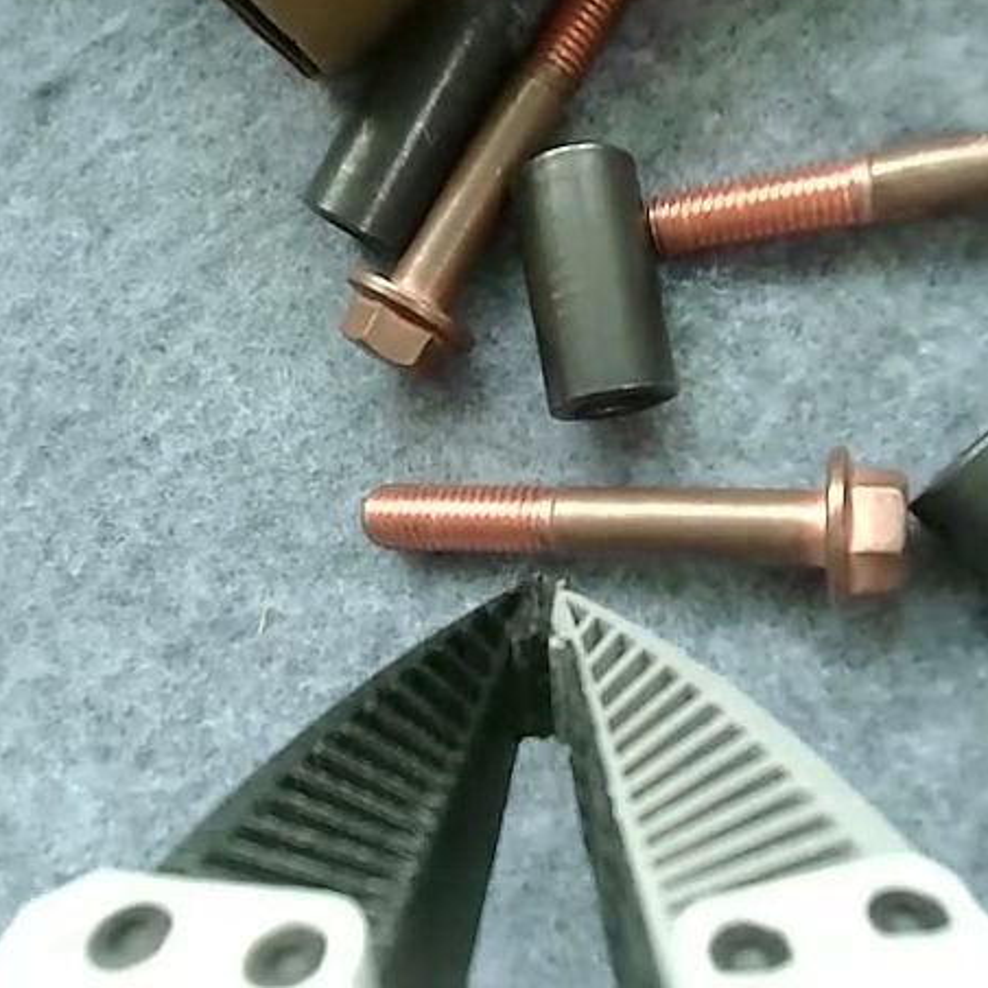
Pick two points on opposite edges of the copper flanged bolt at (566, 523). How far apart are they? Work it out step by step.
True size: about 7.5 cm
Edges: (363, 523), (906, 523)
Size in the image = 906 - 363 = 543 px
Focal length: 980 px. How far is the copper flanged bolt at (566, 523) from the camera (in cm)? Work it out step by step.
Distance = focal length * true size / size in the image = 980 * 7.5 / 543 = 13.5 cm
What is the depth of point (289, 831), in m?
0.088
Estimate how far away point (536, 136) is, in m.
0.143
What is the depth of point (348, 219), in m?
0.139
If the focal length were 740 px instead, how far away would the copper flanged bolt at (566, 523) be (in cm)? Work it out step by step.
Distance = focal length * true size / size in the image = 740 * 7.5 / 543 = 10.2 cm
